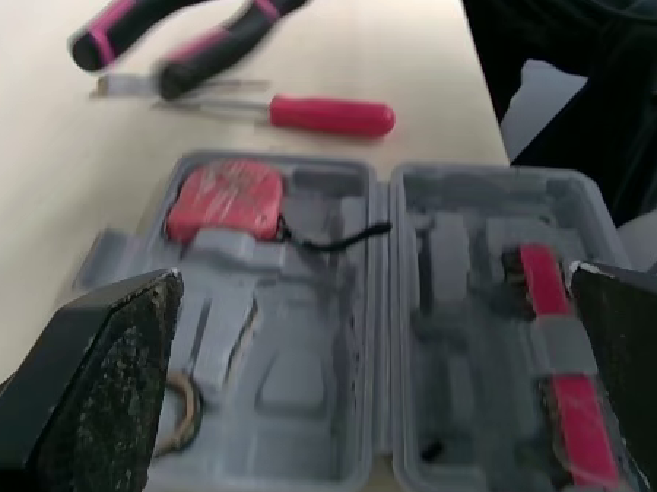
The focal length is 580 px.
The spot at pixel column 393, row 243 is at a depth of 281 millimeters.
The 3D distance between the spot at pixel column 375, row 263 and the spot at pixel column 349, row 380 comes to 60 millimeters.
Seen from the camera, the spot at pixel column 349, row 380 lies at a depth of 237 millimeters.
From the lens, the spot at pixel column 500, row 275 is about 277 millimeters away.
